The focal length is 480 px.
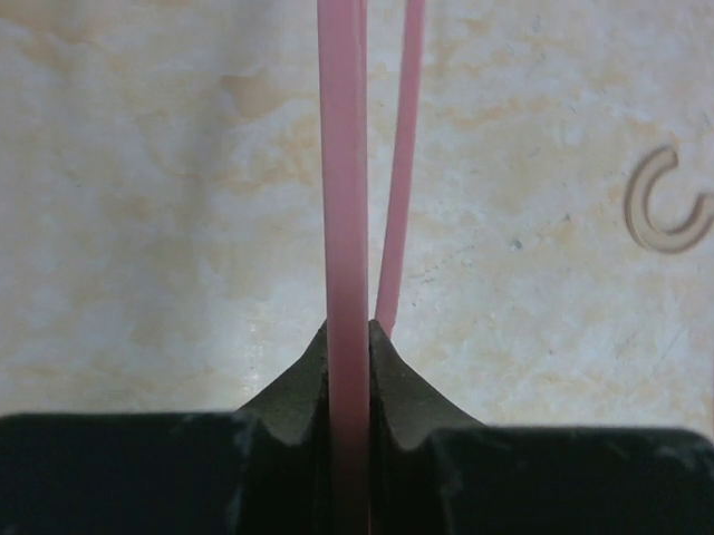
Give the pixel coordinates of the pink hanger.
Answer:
[343,167]

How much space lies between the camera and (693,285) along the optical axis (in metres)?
0.381

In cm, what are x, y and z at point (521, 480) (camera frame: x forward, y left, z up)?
(3.2, -1.1, -1.4)

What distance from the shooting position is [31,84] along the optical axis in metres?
0.256

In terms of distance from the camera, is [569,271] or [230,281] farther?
[569,271]

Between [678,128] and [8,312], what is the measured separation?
463mm

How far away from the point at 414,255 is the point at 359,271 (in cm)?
24.3

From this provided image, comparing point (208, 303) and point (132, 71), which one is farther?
point (208, 303)

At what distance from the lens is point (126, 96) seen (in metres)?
0.268

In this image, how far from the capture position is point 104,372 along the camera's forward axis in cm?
29.4

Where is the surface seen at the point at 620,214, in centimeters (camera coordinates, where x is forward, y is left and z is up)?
(35.4, -19.4, 3.9)

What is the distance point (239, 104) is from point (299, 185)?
0.193ft

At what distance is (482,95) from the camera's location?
1.028 ft

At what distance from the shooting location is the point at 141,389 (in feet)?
0.987

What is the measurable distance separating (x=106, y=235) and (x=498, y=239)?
0.823 ft

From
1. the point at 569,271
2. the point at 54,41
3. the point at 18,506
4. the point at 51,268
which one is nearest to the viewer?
the point at 18,506

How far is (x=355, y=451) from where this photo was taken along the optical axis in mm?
88

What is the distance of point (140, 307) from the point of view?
0.291m
